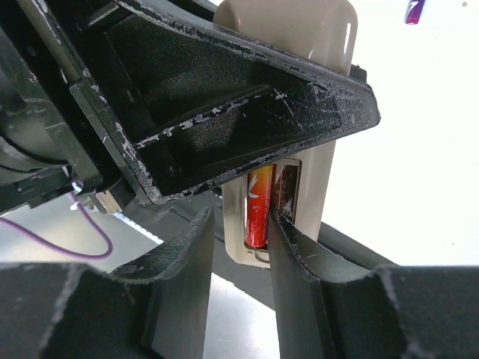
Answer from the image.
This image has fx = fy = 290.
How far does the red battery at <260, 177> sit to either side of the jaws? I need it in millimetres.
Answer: right 9 mm
